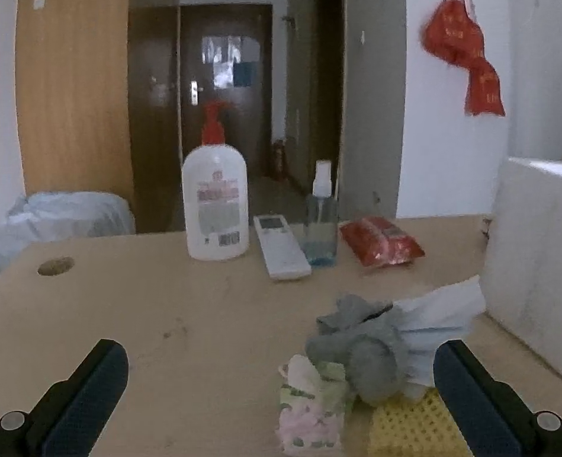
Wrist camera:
please estimate depth for the grey sock at (360, 345)
In cm, please. Just the number.
Answer:
24.1
please estimate depth for the small spray bottle at (322, 218)
In cm, please. Just the number.
Answer:
41.9
please estimate depth for the white pump bottle at (215, 206)
In cm, please. Just the number.
Answer:
42.3
please estimate depth for the point at (222, 80)
In cm, please. Just the number.
Answer:
365.2
please estimate depth for the yellow knitted cloth at (414, 431)
In cm, please. Just the number.
Answer:
18.7
please estimate depth for the red packet at (381, 242)
In cm, please. Just the number.
Answer:
42.6
Can you tell how far the white remote at (281, 246) is from the camera? In cm, please. Just the number.
Answer:
45.4
Farther one, the point at (359, 272) or the point at (111, 115)?
Answer:
point at (111, 115)
